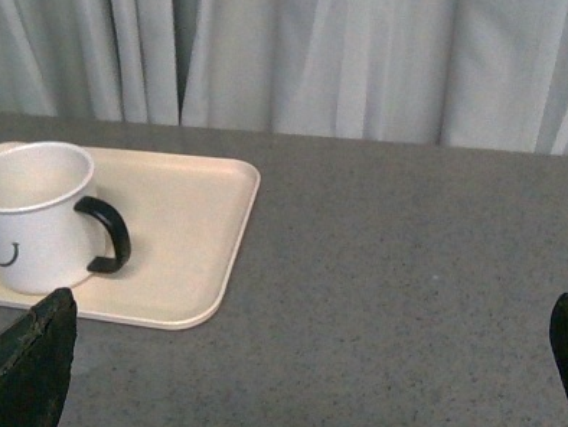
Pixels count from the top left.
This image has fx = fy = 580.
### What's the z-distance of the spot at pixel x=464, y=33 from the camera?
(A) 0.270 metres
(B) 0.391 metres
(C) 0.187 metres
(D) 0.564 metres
D

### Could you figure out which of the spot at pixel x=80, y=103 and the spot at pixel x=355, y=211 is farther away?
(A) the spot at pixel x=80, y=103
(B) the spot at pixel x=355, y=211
A

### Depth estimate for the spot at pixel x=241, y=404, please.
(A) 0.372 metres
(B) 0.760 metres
A

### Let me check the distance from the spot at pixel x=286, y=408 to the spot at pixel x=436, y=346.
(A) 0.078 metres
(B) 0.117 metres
B

